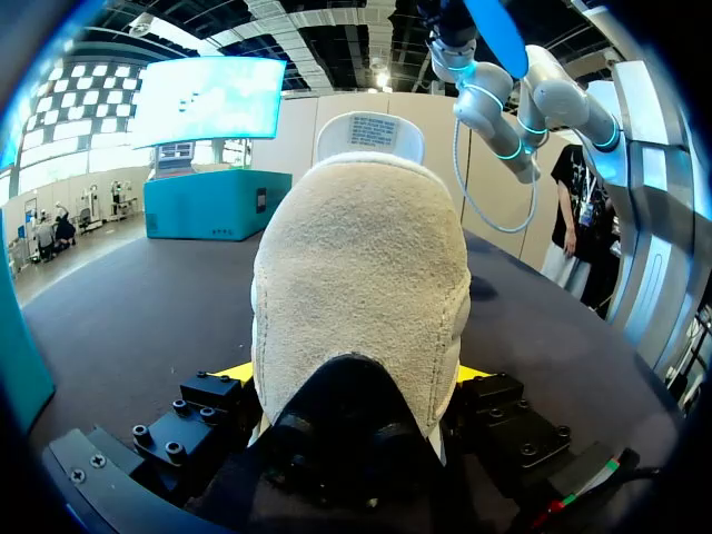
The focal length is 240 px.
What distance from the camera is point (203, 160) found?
2414 millimetres

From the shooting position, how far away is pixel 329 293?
0.214 feet

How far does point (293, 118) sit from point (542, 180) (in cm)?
279.7

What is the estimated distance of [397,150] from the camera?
15.3 cm

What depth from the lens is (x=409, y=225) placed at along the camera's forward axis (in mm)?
65

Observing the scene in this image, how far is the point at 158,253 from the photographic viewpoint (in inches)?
12.94

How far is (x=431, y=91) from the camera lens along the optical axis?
450.4cm

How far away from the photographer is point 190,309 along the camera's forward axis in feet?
0.624

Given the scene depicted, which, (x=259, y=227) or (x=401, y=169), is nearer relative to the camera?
(x=401, y=169)

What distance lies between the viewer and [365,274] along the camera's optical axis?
0.214 ft

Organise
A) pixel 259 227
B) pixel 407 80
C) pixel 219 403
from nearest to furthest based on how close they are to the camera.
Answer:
1. pixel 219 403
2. pixel 259 227
3. pixel 407 80

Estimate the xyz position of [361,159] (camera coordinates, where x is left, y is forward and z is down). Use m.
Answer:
(-0.002, 0.066, -0.034)

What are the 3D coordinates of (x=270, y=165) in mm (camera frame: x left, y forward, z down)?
(960, 2410, -1244)

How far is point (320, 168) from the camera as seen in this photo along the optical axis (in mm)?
68

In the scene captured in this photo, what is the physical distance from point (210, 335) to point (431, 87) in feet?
22.164

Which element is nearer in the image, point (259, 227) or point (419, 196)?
point (419, 196)

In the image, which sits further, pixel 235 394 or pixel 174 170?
pixel 174 170

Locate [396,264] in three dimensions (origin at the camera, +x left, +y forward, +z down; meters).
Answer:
(-0.012, 0.065, -0.002)

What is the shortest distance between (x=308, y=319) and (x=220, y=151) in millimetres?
3173

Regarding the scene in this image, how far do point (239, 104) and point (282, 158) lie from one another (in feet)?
4.145

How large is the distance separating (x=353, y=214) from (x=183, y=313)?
0.694ft

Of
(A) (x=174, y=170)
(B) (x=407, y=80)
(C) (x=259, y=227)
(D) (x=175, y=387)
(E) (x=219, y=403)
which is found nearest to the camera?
(E) (x=219, y=403)

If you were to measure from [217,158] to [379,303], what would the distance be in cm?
326.7
